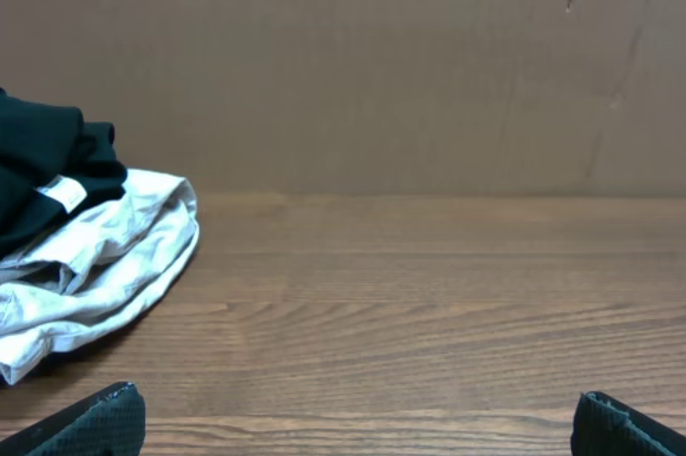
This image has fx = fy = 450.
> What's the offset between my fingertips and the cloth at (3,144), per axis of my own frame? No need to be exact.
left: 24 cm, up: 0 cm, forward: 23 cm
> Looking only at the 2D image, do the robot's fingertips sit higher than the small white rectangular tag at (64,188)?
no
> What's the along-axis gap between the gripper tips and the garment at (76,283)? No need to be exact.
20 cm
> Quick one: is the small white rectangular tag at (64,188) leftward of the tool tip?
yes
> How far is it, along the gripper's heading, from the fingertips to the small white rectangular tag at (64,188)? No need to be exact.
25 cm
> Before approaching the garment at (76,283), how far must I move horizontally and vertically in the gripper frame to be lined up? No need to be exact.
left: 20 cm, down: 9 cm
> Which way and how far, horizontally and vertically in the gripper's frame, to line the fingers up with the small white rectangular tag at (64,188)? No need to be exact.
left: 22 cm, down: 3 cm
